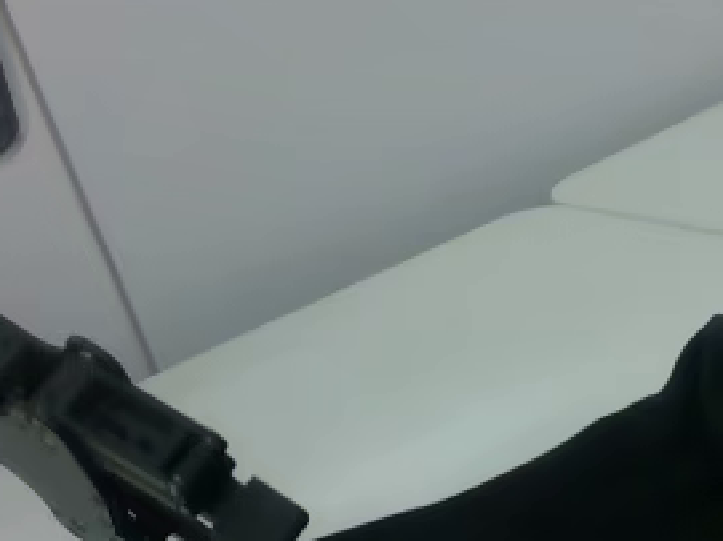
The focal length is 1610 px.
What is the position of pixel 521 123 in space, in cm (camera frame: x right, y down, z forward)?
(9.0, -8.3, 91.1)

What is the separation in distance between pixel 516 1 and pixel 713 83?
141mm

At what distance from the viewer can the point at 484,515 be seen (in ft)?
1.700

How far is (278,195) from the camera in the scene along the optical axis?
865mm

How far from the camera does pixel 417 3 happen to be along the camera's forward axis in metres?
0.874

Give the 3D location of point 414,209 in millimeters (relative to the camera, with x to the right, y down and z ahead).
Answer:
(29, -34, 896)

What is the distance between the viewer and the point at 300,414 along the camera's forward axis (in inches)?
26.67

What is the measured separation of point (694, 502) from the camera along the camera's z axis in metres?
0.488

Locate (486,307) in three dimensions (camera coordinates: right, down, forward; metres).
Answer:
(0.057, 0.017, 0.728)

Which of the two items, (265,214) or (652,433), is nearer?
(652,433)

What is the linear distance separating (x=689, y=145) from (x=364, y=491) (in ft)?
1.203

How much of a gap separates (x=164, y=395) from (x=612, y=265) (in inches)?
8.49

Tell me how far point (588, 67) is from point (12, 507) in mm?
421

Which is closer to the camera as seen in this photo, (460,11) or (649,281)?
(649,281)

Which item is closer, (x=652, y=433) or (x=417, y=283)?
(x=652, y=433)

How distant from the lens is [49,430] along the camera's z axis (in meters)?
0.452

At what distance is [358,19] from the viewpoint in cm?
86.4

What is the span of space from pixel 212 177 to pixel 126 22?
88 mm

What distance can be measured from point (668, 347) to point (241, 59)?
12.64 inches

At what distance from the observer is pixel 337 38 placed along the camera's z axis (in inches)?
33.92

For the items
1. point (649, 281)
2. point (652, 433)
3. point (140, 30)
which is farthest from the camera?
point (140, 30)

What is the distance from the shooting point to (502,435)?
1.932ft

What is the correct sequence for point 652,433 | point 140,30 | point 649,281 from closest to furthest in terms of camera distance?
point 652,433, point 649,281, point 140,30
